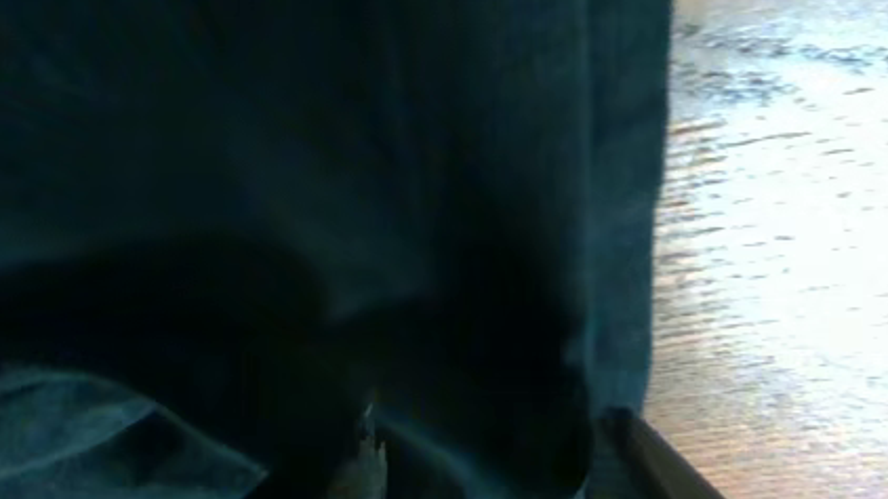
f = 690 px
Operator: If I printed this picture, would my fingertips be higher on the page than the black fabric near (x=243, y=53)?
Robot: No
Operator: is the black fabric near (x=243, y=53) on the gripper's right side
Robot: No
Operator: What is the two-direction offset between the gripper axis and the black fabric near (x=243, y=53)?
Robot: Left 28 mm, up 53 mm
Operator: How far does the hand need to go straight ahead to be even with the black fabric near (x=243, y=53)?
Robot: 7 mm
